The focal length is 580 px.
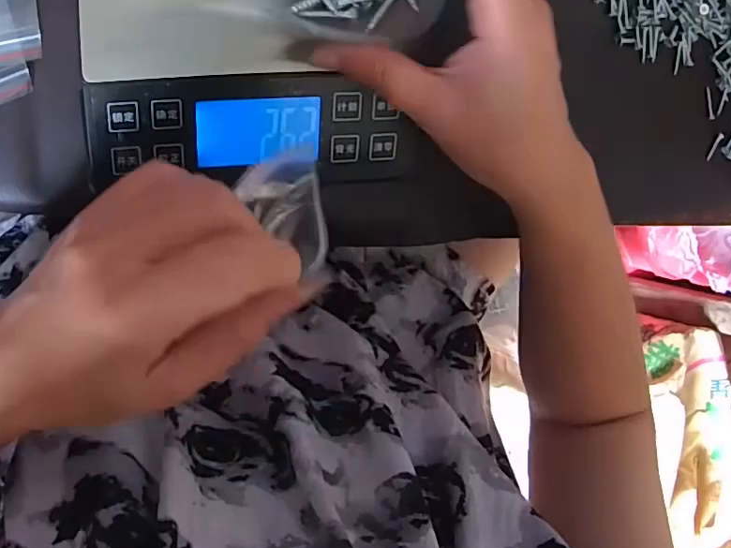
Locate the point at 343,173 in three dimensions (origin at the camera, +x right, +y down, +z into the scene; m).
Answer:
(-0.011, -0.051, 0.290)

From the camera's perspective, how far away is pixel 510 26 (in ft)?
0.62

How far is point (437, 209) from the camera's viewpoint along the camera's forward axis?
0.34m

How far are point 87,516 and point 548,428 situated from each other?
0.26 m

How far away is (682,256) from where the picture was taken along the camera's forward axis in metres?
0.65

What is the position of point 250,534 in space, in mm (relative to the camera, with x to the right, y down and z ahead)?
(-44, 115, 229)

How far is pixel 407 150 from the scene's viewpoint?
0.973 feet

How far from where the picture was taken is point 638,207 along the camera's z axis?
389 mm

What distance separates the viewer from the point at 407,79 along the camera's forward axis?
213 mm

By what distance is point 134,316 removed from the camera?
5.96 inches

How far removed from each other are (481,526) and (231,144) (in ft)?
0.71

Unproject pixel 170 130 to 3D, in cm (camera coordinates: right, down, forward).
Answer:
(-8.9, -6.5, 24.6)

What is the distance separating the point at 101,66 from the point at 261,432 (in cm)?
19.0

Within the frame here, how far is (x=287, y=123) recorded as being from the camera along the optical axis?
26.6 centimetres

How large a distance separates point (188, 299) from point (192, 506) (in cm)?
11.6

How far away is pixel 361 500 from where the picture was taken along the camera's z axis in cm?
25.3
